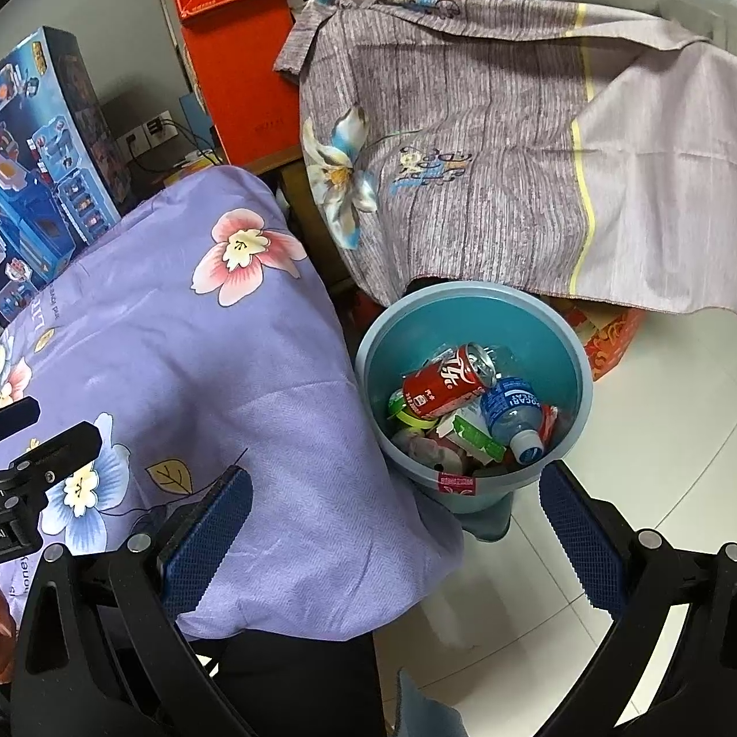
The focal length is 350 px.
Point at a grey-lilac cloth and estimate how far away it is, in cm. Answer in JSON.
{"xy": [543, 146], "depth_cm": 41.2}
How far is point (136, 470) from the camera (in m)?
0.23
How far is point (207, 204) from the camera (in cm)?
43.5
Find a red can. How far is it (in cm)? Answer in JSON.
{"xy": [444, 385], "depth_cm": 35.8}
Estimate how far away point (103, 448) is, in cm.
25.0
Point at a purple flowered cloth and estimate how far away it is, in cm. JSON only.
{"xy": [194, 336], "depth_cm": 31.3}
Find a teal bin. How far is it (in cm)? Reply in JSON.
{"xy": [459, 312], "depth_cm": 40.6}
